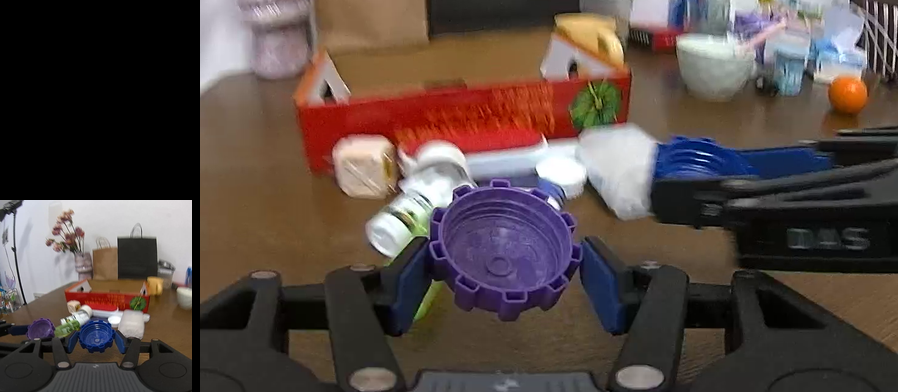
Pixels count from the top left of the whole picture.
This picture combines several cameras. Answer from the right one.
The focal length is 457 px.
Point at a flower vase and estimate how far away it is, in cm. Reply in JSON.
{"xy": [276, 15], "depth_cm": 66.4}
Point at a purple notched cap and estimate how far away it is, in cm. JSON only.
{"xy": [505, 252], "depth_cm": 15.2}
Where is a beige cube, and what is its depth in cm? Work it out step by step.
Pixel: (362, 164)
Endpoints: (366, 135), (366, 198)
Span in the image = 198 - 135 = 63 px
Physical span: about 5.3 cm
Depth = focal length * physical span / span in the image = 457 * 5.3 / 63 = 38.4 cm
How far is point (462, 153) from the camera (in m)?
0.381
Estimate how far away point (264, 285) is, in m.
0.086
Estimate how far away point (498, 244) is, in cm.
15.4
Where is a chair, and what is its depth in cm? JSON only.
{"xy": [892, 21], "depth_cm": 89.0}
